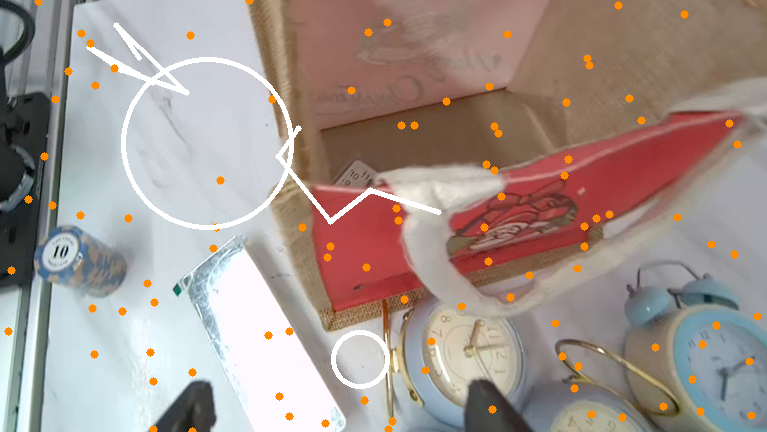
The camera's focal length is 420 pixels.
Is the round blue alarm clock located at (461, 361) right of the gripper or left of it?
Right
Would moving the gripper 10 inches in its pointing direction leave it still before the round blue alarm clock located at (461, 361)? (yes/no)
No
